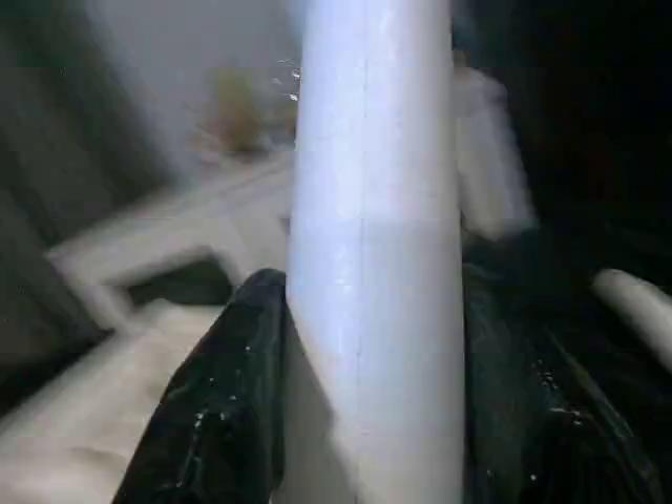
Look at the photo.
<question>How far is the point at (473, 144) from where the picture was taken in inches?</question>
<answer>19.2 in</answer>
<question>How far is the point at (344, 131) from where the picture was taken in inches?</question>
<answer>3.7 in</answer>
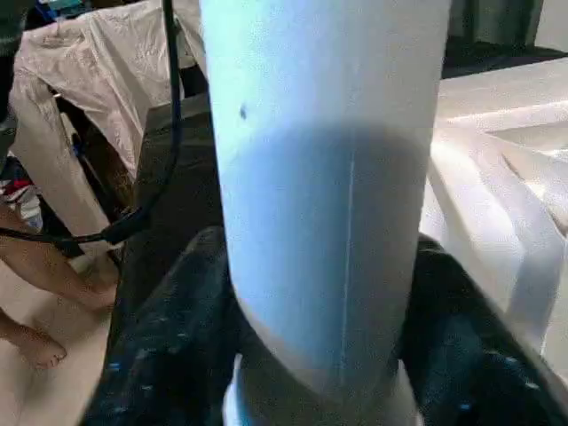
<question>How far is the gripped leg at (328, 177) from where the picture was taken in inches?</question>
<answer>2.3 in</answer>
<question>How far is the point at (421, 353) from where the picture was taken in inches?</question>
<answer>3.0 in</answer>
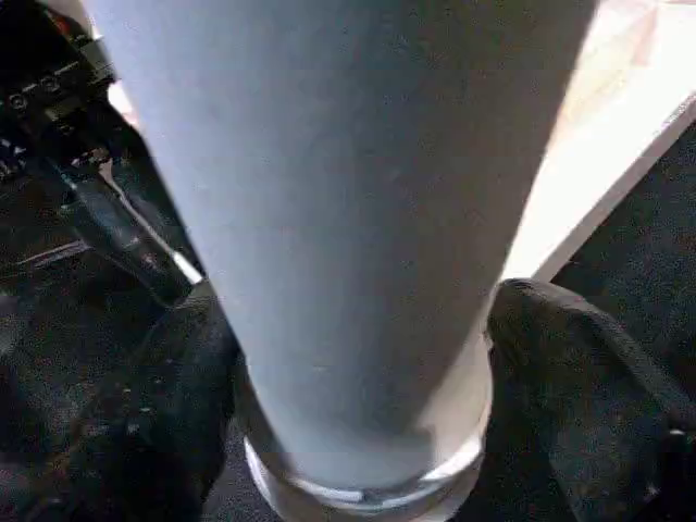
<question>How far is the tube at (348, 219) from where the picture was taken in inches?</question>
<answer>1.7 in</answer>
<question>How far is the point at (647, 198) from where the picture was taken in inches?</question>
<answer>7.7 in</answer>
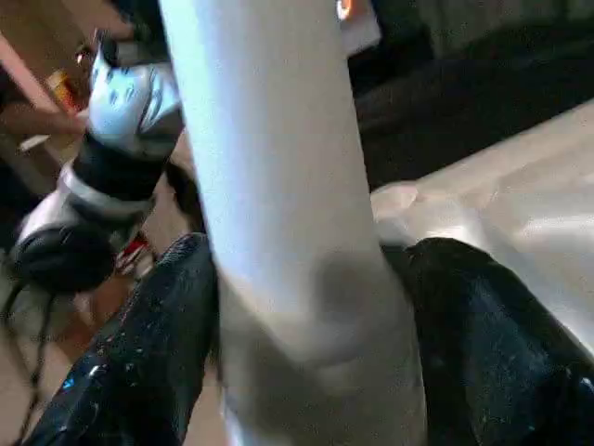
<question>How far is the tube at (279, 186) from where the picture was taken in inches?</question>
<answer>3.0 in</answer>
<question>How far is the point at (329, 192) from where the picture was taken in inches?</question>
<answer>3.1 in</answer>
